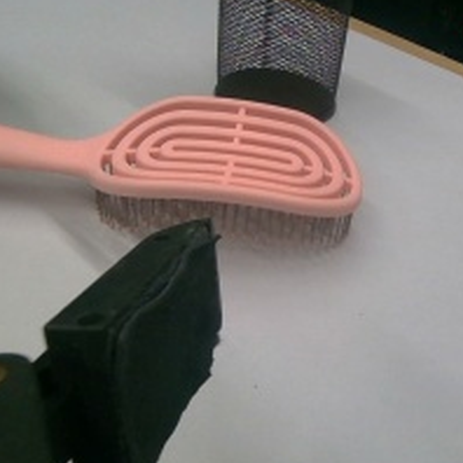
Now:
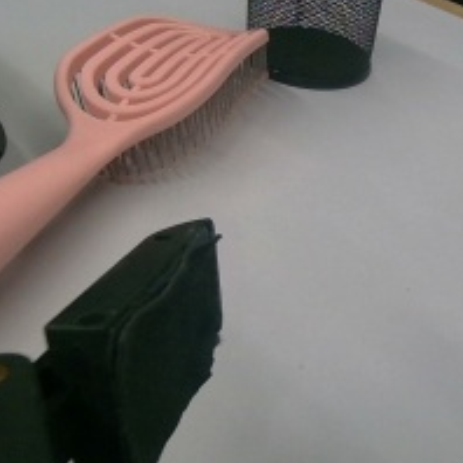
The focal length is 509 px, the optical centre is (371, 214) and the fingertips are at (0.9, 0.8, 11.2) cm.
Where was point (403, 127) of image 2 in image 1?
[365, 162]
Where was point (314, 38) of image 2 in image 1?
[280, 79]
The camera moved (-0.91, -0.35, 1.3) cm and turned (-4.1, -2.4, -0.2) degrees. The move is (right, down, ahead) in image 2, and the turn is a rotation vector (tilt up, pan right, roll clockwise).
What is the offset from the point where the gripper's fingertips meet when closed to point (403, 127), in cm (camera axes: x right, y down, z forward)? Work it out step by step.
In image 1: (365, 162)
Lens distortion: small
With the camera's turn undone = (365, 162) rotated by (4.1, 2.4, 0.2) degrees = (387, 125)
Shift in x = 387 − 403 = -16 px
Pixels from centre = 387 − 371 = 16 px
Depth = (focal length × move right − pixels from centre × move ahead) ÷ shift = (509 × (-0.91) − 16 × 1.3) ÷ (-16) = (-463.19 − 20.8) ÷ (-16) = -483.99 ÷ (-16) = 30.2 cm
Right of the camera = (x − centre x) × depth ÷ focal length = (403 − 371) × 30.2 ÷ 509 = 1.9 cm
Down from the camera = (y − centre y) × depth ÷ focal length = (127 − 214) × 30.2 ÷ 509 = -5.2 cm
From the fingertips = (right, down, depth) − fingertips = (1.9, -5.2, 30.2) − (0.9, 0.8, 11.2) = (1.0, -6.0, 19.0) cm
If I closed now, would that point be between the fingertips? no
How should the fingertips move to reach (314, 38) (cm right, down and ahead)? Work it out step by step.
In image 1: (280, 79)
Lens distortion: small
With the camera's turn undone = (280, 79) rotated by (4.1, 2.4, 0.2) degrees = (301, 40)
Shift in x = 301 − 314 = -13 px
Pixels from centre = 301 − 371 = -70 px
Depth = (focal length × move right − pixels from centre × move ahead) ÷ shift = (509 × (-0.91) − (-70) × 1.3) ÷ (-13) = (-463.19 − (-91)) ÷ (-13) = -372.19 ÷ (-13) = 28.6 cm
Right of the camera = (x − centre x) × depth ÷ focal length = (314 − 371) × 28.6 ÷ 509 = -3.2 cm
Down from the camera = (y − centre y) × depth ÷ focal length = (38 − 214) × 28.6 ÷ 509 = -9.9 cm
From the fingertips = (right, down, depth) − fingertips = (-3.2, -9.9, 28.6) − (0.9, 0.8, 11.2) = (-4.1, -10.7, 17.4) cm
If I closed now, would that point be between the fingertips? no
